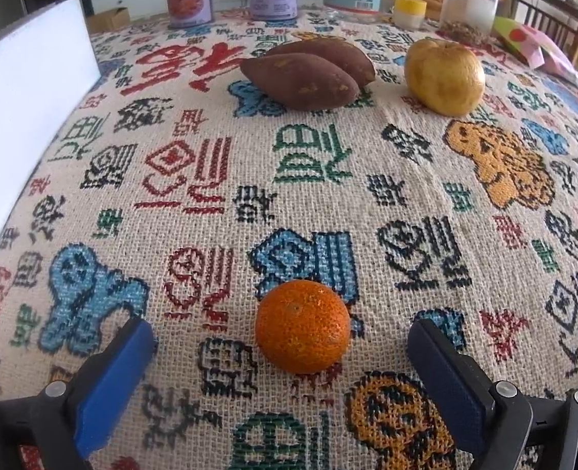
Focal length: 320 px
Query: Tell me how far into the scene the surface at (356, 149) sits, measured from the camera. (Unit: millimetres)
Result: 178
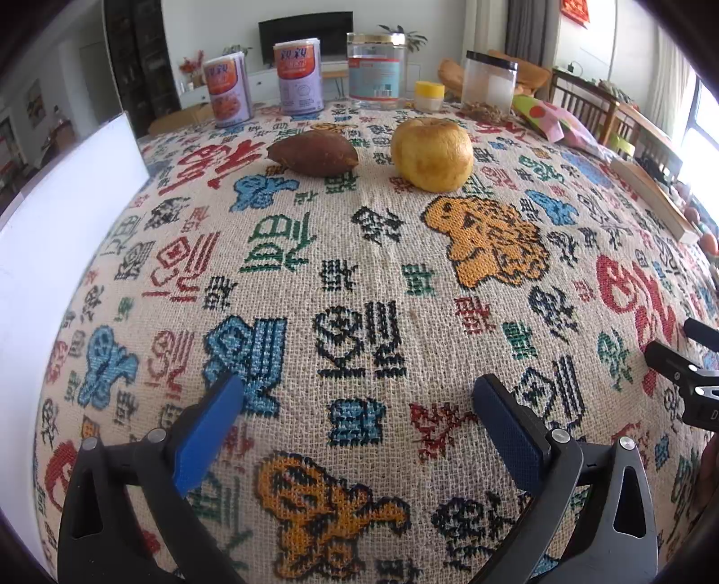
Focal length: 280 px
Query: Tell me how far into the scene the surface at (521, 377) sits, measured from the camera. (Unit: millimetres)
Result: 109
